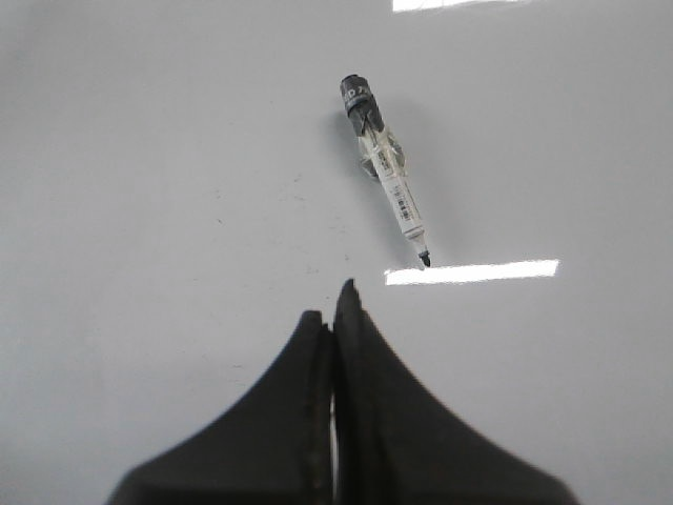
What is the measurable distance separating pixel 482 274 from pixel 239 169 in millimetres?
183

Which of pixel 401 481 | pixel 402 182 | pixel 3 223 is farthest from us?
pixel 3 223

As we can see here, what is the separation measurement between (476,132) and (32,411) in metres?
0.355

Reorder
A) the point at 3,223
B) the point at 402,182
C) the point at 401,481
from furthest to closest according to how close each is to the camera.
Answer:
the point at 3,223
the point at 402,182
the point at 401,481

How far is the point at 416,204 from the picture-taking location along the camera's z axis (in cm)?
35.8

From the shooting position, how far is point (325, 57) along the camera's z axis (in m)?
0.377

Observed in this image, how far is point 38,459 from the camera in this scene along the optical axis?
33.7 centimetres

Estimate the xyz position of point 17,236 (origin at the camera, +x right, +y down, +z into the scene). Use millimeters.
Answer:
(-222, 5, 361)

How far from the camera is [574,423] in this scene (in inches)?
13.10

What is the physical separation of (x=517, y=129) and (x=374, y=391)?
321 millimetres

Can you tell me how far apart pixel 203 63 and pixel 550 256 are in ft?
0.919

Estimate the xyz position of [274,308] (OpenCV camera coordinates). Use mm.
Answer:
(-42, 54, 349)

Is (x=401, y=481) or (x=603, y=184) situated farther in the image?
(x=603, y=184)

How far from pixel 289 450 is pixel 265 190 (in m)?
0.307

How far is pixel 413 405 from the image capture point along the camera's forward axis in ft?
0.263

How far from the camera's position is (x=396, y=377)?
9.1 centimetres

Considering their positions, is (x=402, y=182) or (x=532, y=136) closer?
(x=402, y=182)

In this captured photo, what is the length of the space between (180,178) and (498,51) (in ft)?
0.807

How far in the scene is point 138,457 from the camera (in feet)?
1.104

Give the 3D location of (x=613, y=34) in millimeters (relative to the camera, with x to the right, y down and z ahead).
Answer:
(199, -141, 375)

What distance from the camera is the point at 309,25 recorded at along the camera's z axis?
0.381m

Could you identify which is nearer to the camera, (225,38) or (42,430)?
(42,430)

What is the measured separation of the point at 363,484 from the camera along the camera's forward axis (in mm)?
72
